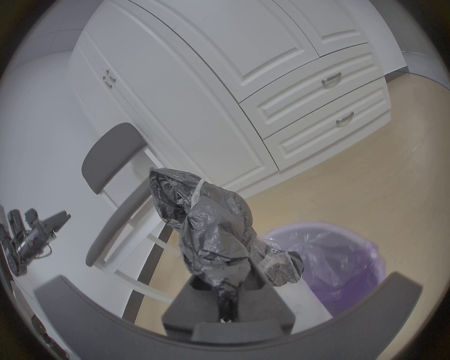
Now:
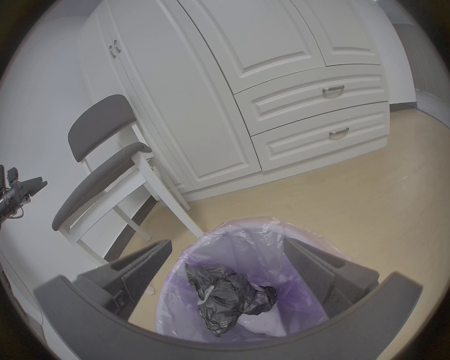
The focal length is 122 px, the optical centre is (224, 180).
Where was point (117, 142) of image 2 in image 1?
[132, 168]
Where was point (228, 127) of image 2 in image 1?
[240, 135]
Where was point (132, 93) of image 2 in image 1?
[138, 119]
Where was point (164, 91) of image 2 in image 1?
[170, 112]
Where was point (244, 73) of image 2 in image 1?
[244, 80]
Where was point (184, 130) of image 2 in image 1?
[197, 146]
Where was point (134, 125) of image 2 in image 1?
[146, 149]
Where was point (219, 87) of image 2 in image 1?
[223, 99]
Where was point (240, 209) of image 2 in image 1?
[265, 211]
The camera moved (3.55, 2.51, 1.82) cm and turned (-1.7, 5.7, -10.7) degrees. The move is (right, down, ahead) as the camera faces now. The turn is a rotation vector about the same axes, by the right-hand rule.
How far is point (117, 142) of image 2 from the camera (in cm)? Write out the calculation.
Same point in image 1: (132, 168)
Lens distortion: too large to triangulate
Depth: about 61.2 cm
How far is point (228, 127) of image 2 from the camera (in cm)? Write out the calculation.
Same point in image 1: (240, 135)
Lens distortion: small
With the camera's turn undone = (240, 135) rotated by (1.7, -5.7, 10.7) degrees = (236, 134)
Shift in x = 236 - 228 = 8 px, too small to triangulate
Depth: about 49.0 cm
